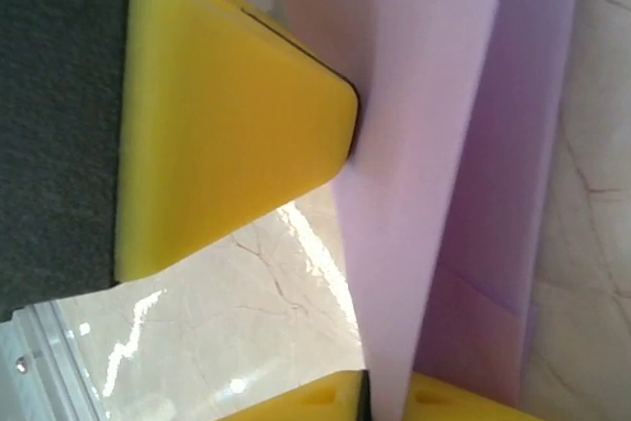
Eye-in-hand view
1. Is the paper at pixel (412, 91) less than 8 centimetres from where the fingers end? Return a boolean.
true
